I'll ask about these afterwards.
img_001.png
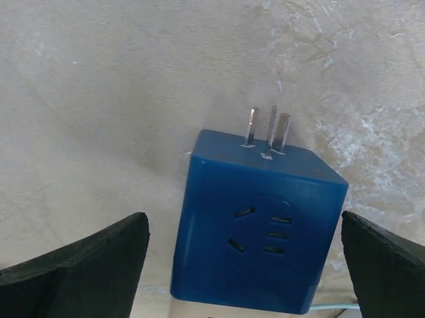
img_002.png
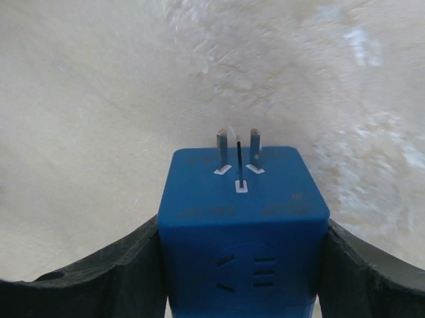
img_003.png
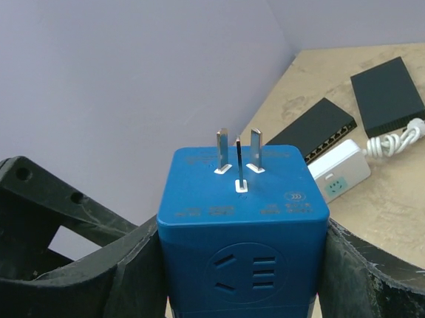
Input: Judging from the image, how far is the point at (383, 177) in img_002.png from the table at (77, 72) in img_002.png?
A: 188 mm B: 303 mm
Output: A
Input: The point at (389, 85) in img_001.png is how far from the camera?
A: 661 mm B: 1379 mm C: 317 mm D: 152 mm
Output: D
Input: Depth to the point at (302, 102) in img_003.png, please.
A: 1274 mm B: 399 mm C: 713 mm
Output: C
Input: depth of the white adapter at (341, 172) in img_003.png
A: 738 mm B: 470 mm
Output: B
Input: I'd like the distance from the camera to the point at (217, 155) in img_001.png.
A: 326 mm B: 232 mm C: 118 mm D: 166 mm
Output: C
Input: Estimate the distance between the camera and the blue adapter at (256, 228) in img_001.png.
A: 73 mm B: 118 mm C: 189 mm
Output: B
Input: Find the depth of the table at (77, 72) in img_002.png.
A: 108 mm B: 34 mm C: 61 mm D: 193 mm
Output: D
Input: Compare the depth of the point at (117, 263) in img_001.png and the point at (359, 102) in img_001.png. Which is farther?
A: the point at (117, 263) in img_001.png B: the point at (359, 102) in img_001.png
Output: B
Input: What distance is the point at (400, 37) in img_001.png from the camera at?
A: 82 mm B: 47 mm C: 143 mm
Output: C
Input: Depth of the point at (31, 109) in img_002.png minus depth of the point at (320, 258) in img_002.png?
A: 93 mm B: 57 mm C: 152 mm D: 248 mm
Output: A
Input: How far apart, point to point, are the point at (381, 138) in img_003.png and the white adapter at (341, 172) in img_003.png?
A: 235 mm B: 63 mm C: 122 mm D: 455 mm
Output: C
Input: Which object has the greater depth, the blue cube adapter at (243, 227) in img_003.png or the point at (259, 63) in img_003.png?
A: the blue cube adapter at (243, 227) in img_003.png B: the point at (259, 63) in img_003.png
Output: B
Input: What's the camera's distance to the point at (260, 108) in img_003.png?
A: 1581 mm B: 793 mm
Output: B
